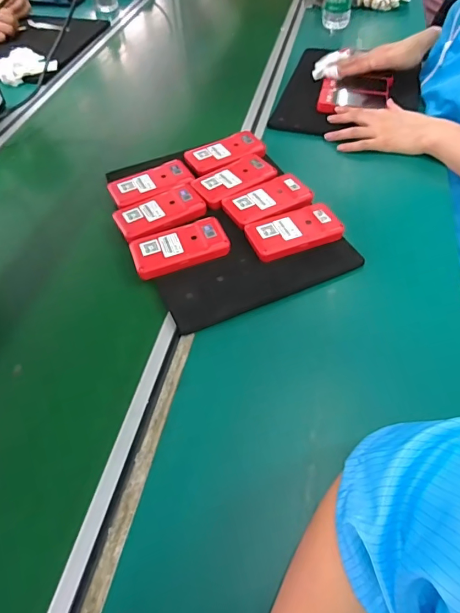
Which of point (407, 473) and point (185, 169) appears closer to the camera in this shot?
point (407, 473)

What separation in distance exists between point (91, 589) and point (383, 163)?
65.6 cm

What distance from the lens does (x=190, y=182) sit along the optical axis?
2.066 feet

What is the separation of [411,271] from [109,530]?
1.414 ft

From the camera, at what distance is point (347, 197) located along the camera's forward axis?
625 millimetres

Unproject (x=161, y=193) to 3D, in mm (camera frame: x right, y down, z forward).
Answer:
(-98, -161, 608)

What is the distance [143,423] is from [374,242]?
14.45 inches

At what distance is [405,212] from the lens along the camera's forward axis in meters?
0.576

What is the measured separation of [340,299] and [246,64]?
6.531 feet

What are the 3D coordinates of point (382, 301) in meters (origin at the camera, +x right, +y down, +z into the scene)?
(0.183, -0.006, 0.511)

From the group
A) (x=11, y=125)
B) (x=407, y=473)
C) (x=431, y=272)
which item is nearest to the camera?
(x=407, y=473)

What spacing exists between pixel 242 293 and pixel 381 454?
10.69 inches

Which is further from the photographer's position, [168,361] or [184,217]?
[184,217]

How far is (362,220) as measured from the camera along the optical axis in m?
0.587

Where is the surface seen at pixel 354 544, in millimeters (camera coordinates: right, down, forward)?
(81, 155, 277)

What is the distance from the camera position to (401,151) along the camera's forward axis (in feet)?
2.238

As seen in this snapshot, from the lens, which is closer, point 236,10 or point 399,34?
point 399,34

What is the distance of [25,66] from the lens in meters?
0.900

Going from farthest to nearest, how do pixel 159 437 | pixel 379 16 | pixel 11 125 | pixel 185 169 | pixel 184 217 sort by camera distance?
pixel 379 16
pixel 11 125
pixel 185 169
pixel 184 217
pixel 159 437

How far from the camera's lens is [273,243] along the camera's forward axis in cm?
54.3

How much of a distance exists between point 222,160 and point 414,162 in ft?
0.993

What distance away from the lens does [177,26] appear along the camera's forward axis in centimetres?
147.7

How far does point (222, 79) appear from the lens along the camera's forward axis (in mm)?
2160
